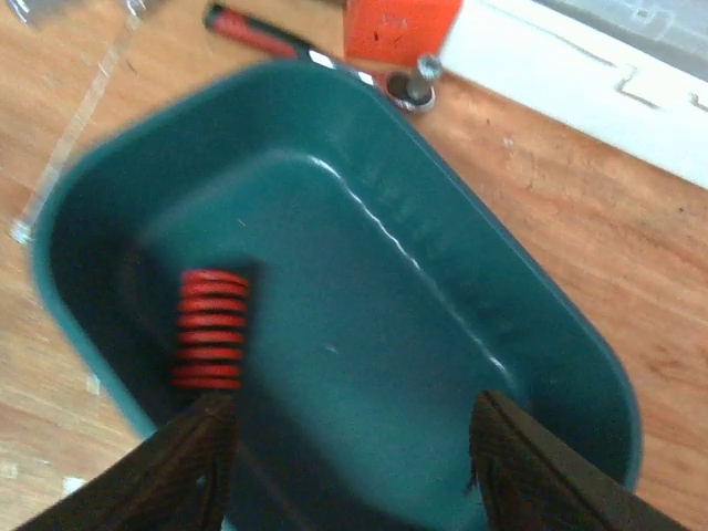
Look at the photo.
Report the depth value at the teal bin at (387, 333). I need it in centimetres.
approx. 23.3 centimetres
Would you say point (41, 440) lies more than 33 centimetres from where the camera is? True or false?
false
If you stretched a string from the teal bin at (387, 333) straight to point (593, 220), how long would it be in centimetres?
approx. 17.0 centimetres
